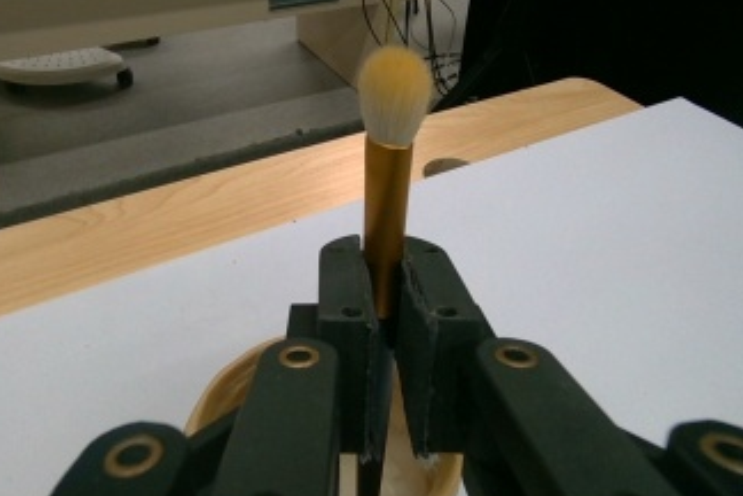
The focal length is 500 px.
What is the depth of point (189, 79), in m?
1.739
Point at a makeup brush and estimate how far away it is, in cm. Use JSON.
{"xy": [393, 76], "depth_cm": 8.1}
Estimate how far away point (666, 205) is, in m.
0.341
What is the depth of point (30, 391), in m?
0.225
